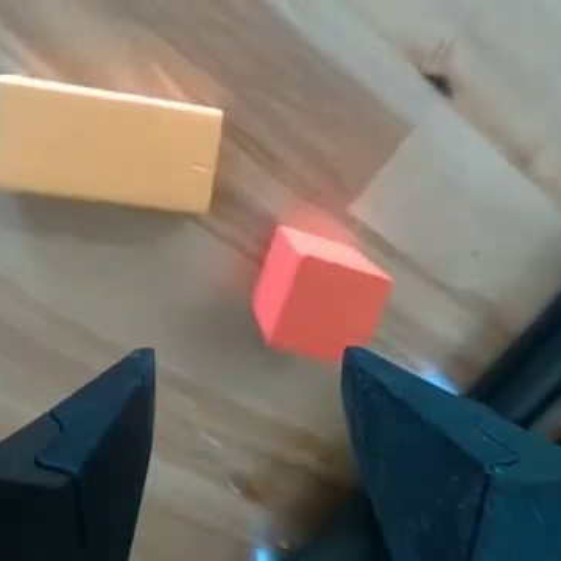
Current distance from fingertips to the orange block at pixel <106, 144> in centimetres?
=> 7.6cm.
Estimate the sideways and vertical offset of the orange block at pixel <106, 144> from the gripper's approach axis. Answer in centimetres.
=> Left by 3.9cm, up by 4.2cm.
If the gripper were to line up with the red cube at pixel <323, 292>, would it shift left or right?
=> Right.
